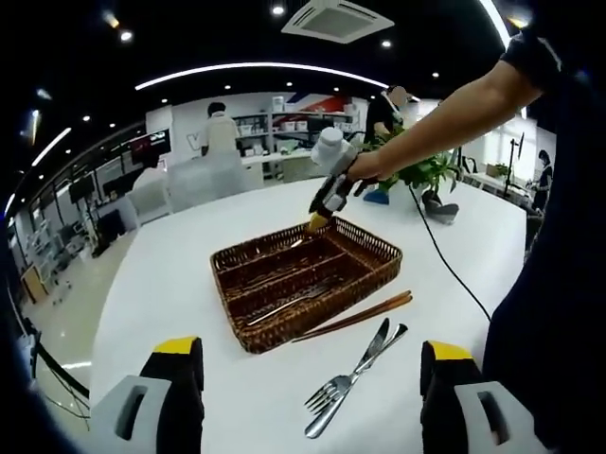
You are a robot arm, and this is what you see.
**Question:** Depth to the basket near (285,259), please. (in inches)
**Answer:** 17.2 in

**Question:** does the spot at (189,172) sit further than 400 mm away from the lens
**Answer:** Yep

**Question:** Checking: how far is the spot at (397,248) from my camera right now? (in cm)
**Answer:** 40.0 cm

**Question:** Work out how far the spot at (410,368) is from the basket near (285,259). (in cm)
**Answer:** 32.6 cm

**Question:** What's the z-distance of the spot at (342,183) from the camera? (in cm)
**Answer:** 35.0 cm

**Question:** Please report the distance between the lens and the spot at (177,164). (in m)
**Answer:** 0.842 m

